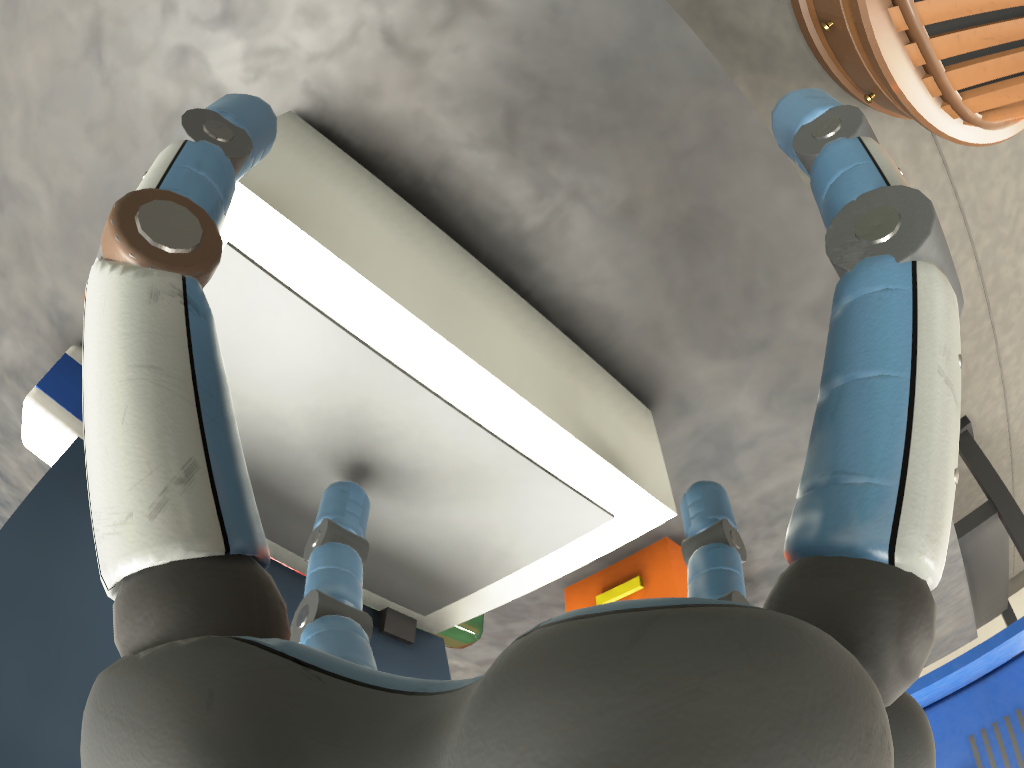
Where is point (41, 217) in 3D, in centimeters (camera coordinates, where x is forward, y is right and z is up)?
(22.8, -29.7, 10.5)

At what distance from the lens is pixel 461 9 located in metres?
0.18

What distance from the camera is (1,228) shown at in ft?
0.75

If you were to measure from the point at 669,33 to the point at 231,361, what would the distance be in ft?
0.76

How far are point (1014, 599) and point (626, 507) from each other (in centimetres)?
436.7

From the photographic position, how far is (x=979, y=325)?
47.68 inches

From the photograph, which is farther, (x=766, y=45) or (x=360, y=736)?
(x=766, y=45)

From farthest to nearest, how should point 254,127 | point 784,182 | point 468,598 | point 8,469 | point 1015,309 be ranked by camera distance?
point 1015,309, point 8,469, point 468,598, point 784,182, point 254,127

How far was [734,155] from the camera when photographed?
21.8cm

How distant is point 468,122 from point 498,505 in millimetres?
177

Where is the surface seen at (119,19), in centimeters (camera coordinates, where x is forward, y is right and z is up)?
(16.6, -19.5, 18.1)

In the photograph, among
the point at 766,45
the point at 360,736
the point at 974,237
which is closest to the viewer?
the point at 360,736

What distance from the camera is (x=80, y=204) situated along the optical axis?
8.92 inches

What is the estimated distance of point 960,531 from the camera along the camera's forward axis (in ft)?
4.25

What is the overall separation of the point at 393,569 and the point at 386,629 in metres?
0.06

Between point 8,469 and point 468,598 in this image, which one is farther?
point 8,469

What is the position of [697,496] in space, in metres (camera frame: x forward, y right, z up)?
(0.207, 0.077, -0.047)

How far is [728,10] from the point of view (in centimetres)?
79.9

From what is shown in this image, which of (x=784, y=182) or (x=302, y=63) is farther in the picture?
(x=784, y=182)

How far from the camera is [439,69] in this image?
19.9cm

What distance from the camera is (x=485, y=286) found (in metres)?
0.24

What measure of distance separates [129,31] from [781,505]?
52.9 cm

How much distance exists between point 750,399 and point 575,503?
14.4 cm
